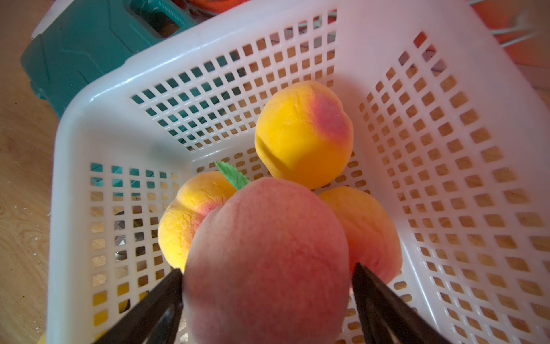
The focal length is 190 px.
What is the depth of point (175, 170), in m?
0.212
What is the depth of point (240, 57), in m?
0.146
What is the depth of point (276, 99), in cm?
14.2
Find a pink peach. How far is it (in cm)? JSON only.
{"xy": [267, 238], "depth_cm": 7.7}
